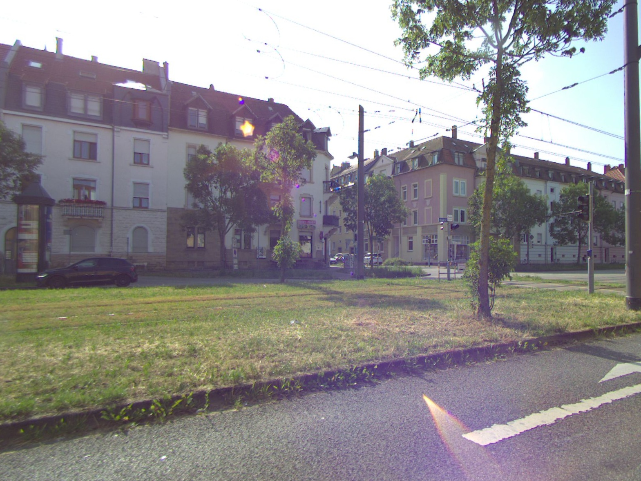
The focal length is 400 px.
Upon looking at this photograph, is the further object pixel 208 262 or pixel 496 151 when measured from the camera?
pixel 208 262

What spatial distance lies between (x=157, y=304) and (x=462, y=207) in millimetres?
47975

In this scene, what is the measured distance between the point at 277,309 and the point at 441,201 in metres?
44.8

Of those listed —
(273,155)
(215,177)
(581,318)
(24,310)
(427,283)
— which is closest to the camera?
(581,318)

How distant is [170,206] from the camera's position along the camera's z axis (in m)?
35.0

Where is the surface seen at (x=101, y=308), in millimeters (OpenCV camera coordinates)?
(-4743, 1425, 8889)

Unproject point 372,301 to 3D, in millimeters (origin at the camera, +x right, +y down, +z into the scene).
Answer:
(1305, 1457, 9892)

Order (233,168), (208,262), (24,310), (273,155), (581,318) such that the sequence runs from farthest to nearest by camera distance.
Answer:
(208,262), (233,168), (273,155), (24,310), (581,318)

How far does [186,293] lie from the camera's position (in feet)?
38.7

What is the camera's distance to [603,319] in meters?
7.41

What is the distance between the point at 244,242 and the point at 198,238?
793 centimetres

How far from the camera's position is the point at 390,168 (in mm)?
59199

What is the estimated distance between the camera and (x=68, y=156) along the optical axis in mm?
31783

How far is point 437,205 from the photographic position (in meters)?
50.4

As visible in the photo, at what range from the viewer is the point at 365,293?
40.0 feet

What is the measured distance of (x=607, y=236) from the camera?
2279 inches

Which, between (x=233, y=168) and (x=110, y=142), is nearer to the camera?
(x=233, y=168)

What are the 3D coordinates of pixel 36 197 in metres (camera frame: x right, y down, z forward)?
(-14.81, -2.17, 21.63)

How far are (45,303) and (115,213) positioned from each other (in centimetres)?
2543

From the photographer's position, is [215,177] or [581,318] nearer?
[581,318]

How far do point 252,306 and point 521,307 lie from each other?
6045mm

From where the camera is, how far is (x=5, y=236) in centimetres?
3005

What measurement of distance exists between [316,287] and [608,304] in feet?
26.9
